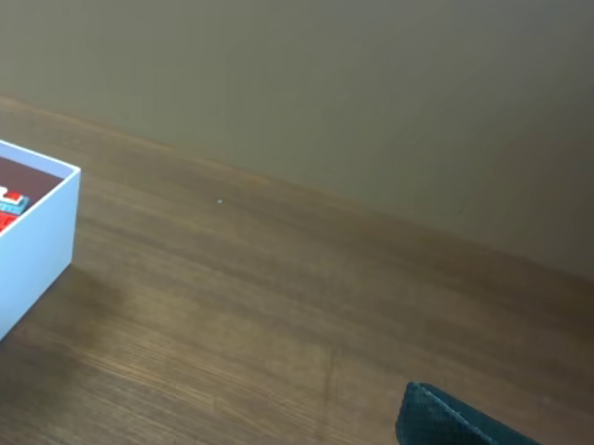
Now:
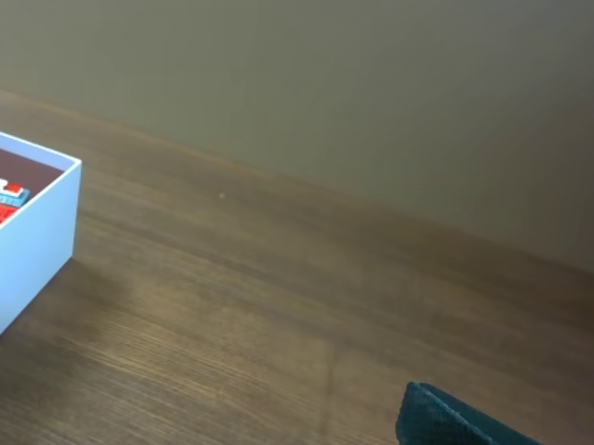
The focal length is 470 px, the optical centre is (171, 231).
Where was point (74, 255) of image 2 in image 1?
[73, 262]
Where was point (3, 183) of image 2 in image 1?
[3, 191]
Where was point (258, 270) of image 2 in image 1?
[256, 276]
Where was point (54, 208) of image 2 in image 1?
[53, 215]
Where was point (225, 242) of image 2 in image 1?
[223, 248]
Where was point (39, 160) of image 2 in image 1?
[39, 168]
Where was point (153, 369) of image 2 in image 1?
[151, 375]
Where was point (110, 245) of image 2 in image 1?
[109, 252]
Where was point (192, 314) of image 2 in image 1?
[190, 321]
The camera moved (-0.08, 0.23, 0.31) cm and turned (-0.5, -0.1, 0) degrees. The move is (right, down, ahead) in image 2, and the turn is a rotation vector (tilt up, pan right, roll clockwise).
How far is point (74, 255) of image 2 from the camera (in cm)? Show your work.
Same point in image 1: (73, 262)
Lens distortion: small
Corrected for the turn = (73, 262) rotated by (0.5, 0.1, 0) degrees = (74, 258)
Parallax in y = 258 - 255 = 3 px, too small to triangulate
Estimated depth ≈ 39.8 cm
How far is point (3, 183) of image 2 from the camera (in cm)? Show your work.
Same point in image 1: (3, 191)
Lens distortion: small
Corrected for the turn = (3, 191) rotated by (0.5, 0.1, 0) degrees = (4, 187)
Parallax in y = 187 - 183 = 4 px, too small to triangulate
Estimated depth ≈ 32.9 cm
